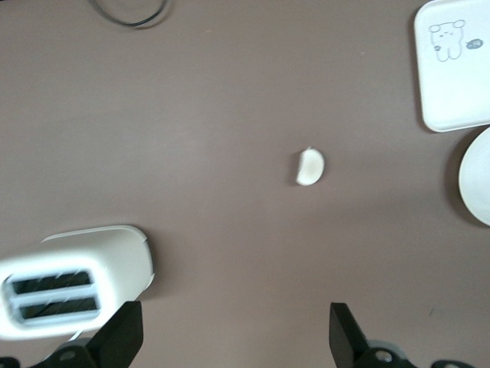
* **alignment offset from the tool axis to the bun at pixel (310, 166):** right 10.6 centimeters, up 8.7 centimeters
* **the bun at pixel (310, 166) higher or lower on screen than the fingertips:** higher
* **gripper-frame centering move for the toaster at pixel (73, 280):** left 27.5 centimeters, down 9.0 centimeters
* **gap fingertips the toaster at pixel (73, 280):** 43.3 centimeters
